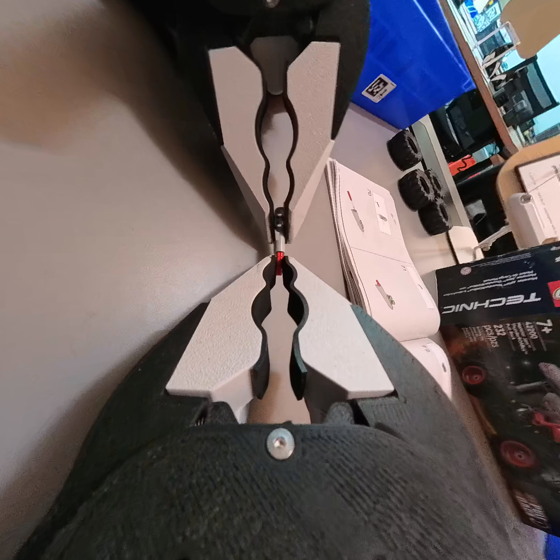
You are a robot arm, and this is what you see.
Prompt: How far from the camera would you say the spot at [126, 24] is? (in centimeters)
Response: 15.4 cm

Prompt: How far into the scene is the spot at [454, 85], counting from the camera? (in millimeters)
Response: 337 mm

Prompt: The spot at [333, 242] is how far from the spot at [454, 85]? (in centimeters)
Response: 33.5 cm

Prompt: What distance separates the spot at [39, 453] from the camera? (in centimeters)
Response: 8.5 cm

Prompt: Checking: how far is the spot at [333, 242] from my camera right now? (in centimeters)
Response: 22.1 cm

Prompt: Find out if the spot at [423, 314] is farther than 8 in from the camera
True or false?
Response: True

